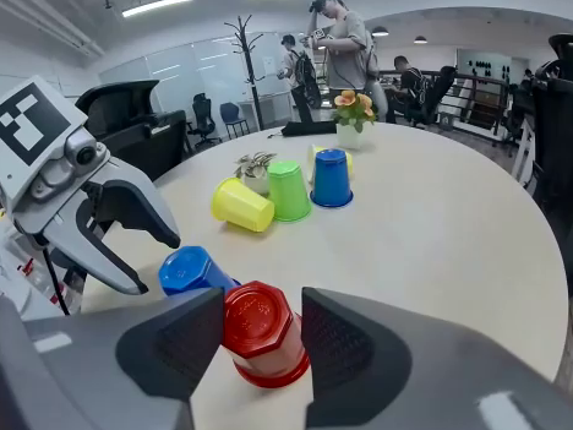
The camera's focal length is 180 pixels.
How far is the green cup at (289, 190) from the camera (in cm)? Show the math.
Real size ≈ 5.2 cm
Edges: (269, 195), (304, 187)
Size in the image = √((304 - 269)² + (195 - 187)²) = 36 px
Distance = focal length · real size / size in the image = 180 · 5.2 / 36 = 26.0 cm
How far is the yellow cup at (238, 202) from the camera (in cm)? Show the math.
Real size ≈ 9.3 cm
Edges: (213, 194), (274, 214)
Size in the image = √((274 - 213)² + (214 - 194)²) = 64 px
Distance = focal length · real size / size in the image = 180 · 9.3 / 64 = 26.2 cm
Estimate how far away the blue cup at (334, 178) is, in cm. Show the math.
Real size ≈ 5.1 cm
Edges: (315, 178), (348, 178)
Size in the image = 348 - 315 = 33 px
Distance = focal length · real size / size in the image = 180 · 5.1 / 33 = 27.8 cm
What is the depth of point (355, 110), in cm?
38.5
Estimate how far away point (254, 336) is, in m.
0.089
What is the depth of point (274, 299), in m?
0.106
